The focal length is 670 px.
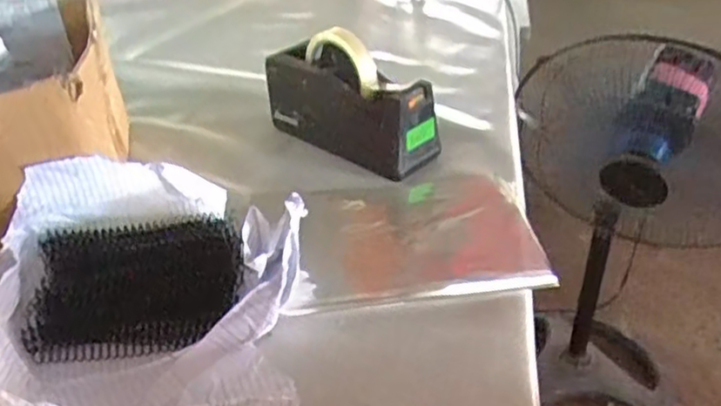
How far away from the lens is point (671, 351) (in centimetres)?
148.0

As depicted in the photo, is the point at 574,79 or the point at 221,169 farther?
the point at 574,79

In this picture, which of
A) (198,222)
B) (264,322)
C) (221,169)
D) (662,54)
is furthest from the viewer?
(662,54)

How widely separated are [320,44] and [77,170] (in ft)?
0.909

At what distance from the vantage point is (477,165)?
70.3cm

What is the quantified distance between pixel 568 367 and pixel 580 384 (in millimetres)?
48

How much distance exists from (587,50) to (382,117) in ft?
1.215

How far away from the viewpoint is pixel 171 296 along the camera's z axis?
55.4 cm

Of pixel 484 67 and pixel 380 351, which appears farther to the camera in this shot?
pixel 484 67

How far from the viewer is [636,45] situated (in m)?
0.861

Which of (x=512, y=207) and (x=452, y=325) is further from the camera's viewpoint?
(x=512, y=207)

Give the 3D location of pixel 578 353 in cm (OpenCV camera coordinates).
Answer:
(47.6, 32.8, 146.8)

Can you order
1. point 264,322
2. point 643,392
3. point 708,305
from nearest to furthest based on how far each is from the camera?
point 264,322 < point 643,392 < point 708,305

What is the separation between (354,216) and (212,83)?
329 mm

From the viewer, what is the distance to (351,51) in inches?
27.50

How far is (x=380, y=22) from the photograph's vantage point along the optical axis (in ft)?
3.396

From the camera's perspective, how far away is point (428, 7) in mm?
1118

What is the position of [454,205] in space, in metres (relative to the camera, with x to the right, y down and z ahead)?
(0.091, 0.002, 0.651)

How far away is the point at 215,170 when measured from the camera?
721 millimetres

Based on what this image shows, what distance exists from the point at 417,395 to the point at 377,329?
0.066 m

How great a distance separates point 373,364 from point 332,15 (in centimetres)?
72.9

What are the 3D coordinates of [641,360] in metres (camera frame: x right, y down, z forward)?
(0.618, 0.346, 1.480)

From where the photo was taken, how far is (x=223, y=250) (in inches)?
22.74
